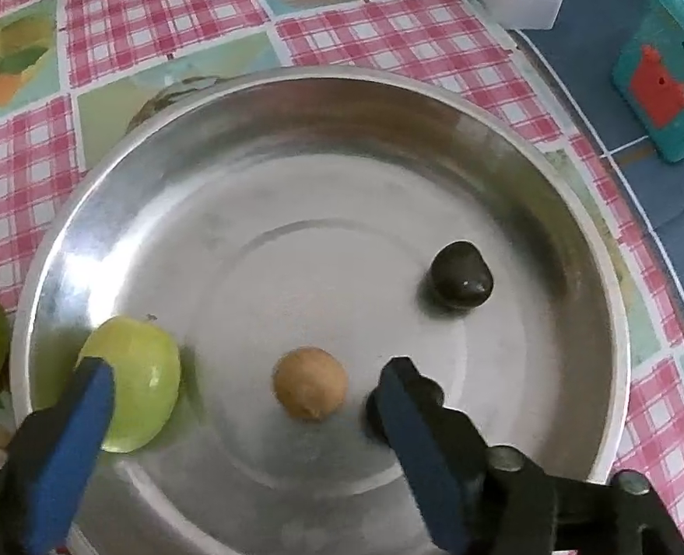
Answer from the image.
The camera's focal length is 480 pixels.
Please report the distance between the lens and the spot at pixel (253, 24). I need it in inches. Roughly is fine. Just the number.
10
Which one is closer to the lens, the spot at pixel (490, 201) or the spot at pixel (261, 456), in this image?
spot at pixel (261, 456)
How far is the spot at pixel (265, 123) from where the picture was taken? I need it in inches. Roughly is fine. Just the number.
8
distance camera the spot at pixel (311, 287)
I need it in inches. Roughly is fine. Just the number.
8
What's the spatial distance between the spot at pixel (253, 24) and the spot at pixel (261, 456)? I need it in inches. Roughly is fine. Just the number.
9
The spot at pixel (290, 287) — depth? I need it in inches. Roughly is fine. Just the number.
8
